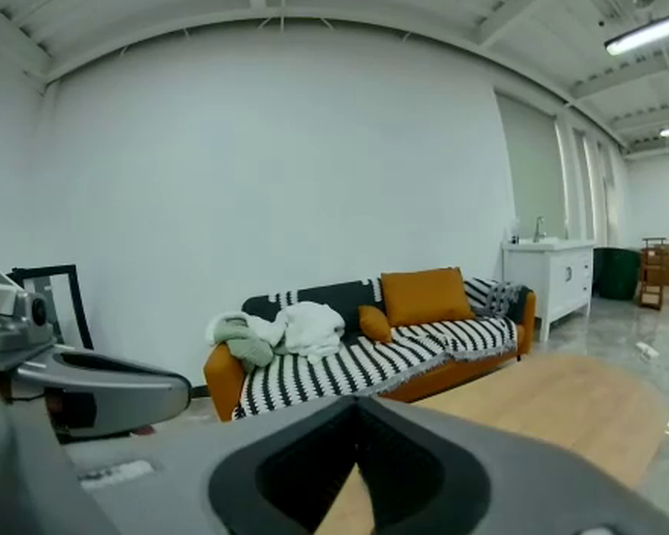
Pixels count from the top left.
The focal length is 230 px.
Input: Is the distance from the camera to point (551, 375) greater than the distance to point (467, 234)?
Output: no
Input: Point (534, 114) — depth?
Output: approx. 1.95 meters
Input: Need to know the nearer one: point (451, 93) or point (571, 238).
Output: point (451, 93)
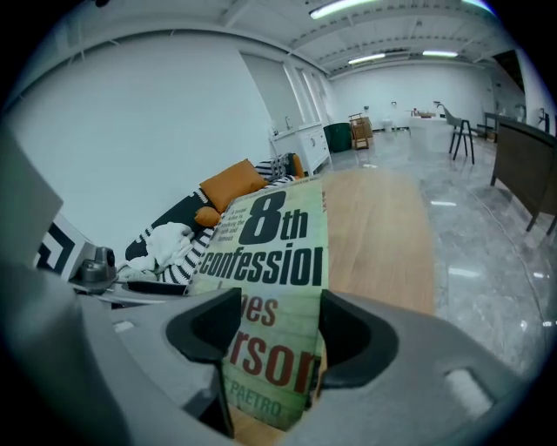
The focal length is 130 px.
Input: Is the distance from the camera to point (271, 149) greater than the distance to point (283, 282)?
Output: yes
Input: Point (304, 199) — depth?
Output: approx. 0.13 meters
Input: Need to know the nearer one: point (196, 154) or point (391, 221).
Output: point (391, 221)
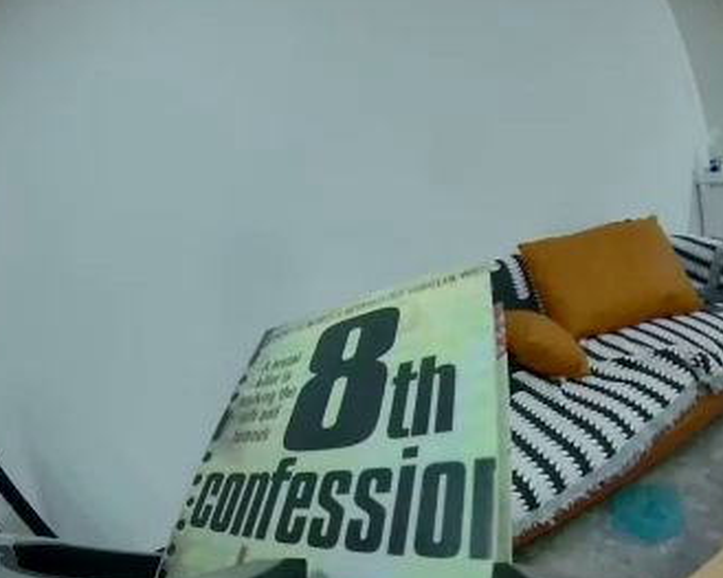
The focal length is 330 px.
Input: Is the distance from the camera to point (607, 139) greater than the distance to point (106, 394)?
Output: yes
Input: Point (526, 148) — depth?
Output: approx. 1.11 meters
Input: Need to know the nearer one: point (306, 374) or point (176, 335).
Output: point (306, 374)
